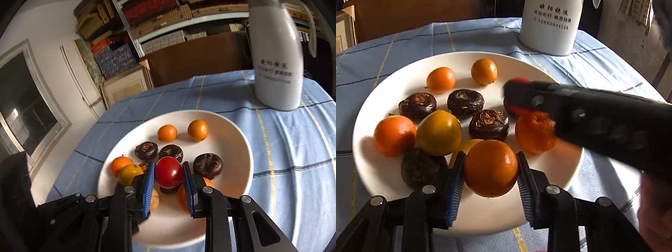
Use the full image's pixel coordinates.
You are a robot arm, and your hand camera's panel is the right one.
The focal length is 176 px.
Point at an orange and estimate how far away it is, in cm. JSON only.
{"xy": [490, 168], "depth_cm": 9.3}
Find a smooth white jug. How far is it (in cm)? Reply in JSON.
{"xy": [552, 0], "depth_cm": 28.7}
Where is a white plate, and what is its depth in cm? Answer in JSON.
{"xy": [367, 126], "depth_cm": 16.0}
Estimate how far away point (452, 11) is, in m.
0.919
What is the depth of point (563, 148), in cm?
16.6
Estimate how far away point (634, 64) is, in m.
1.032
